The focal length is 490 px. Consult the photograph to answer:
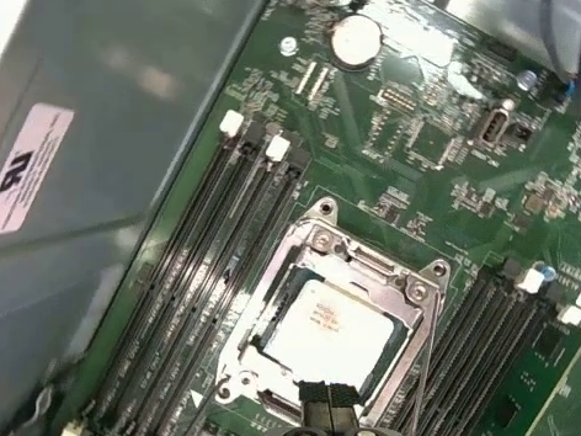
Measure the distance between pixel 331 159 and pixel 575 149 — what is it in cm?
10.6

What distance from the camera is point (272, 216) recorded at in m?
0.211

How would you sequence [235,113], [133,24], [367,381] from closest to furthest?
[133,24]
[235,113]
[367,381]

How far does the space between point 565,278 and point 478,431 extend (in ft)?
0.255

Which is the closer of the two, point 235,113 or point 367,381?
point 235,113

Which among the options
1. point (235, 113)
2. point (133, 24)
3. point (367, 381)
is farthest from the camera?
point (367, 381)

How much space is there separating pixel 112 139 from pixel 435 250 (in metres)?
0.141

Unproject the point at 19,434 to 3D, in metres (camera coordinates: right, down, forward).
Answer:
(-0.110, 0.088, 0.198)

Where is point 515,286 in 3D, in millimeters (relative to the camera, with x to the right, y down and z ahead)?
(95, 29, 202)

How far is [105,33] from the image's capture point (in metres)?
0.106

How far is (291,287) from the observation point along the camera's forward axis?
212 mm

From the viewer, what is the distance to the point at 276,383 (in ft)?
0.704

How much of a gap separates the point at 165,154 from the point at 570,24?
188mm

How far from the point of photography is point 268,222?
0.210 meters

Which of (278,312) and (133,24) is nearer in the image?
(133,24)

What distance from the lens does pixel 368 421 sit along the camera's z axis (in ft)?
0.720

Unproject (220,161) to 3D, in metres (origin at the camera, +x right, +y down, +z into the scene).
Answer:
(-0.030, -0.024, 0.209)

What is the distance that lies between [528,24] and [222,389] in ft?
0.709

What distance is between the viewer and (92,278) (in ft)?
0.636

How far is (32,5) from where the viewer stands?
80mm

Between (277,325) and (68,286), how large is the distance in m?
0.086

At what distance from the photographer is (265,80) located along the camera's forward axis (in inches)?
8.24

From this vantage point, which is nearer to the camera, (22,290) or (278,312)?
(22,290)
